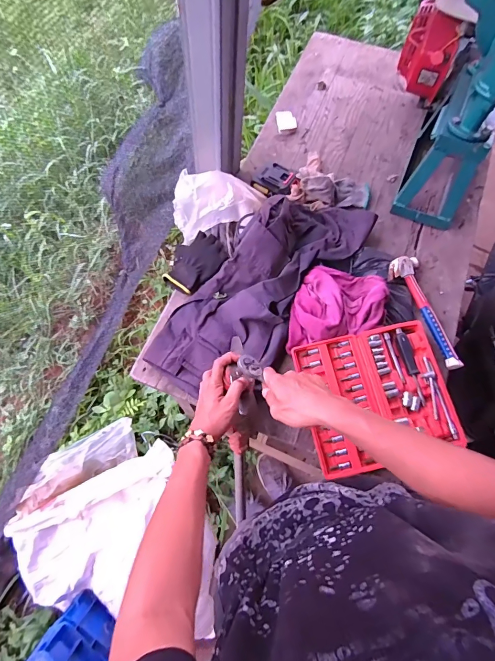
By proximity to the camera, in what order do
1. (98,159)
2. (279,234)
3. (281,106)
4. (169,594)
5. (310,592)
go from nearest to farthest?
(310,592)
(169,594)
(279,234)
(281,106)
(98,159)

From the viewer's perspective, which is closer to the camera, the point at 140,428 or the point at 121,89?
the point at 140,428

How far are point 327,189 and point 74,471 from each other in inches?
42.28

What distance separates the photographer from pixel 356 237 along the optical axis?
30.89 inches

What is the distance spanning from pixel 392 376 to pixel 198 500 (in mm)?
423

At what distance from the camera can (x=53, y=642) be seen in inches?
35.27

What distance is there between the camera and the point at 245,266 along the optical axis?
71.6 centimetres

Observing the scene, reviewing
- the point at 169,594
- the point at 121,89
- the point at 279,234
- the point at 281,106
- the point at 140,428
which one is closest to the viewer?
the point at 169,594

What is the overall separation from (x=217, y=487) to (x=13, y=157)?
1463 mm

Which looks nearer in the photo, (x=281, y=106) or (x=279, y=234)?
(x=279, y=234)

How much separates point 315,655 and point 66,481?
1.087 metres

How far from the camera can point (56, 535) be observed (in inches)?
42.74

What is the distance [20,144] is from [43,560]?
1512mm

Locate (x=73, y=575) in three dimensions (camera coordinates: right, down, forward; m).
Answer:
(-0.530, 0.748, 1.092)

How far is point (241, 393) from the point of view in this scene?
21.83 inches

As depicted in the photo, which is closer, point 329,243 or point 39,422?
point 329,243

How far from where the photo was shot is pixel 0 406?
124.4cm

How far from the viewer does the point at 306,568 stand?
0.333 m

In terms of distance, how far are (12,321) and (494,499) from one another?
57.88 inches

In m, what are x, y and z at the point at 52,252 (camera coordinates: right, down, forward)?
(-0.748, -0.299, 1.369)

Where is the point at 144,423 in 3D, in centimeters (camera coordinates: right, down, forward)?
(-35.2, 31.6, 122.0)

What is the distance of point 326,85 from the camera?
3.390 feet

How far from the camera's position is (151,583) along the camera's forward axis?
0.330m
